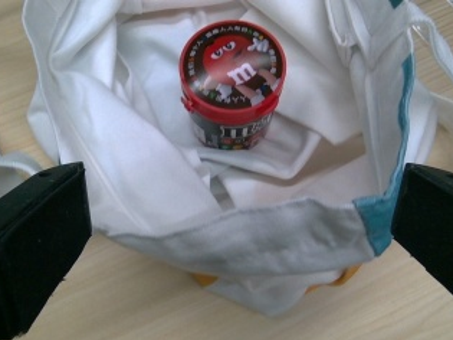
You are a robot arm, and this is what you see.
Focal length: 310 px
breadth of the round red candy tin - 0.059 m
